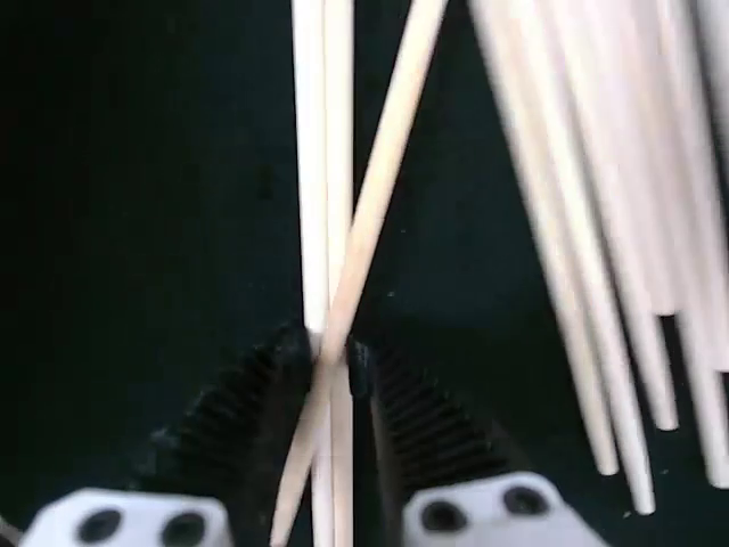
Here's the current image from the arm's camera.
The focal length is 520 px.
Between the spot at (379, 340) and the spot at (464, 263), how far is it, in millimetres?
27 mm

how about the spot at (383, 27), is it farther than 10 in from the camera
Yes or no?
no

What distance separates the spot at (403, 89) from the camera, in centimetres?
10.4 cm

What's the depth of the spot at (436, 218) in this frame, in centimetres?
11.7 cm

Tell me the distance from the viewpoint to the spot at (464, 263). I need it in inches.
4.8 in

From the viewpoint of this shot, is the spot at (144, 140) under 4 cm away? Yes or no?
no

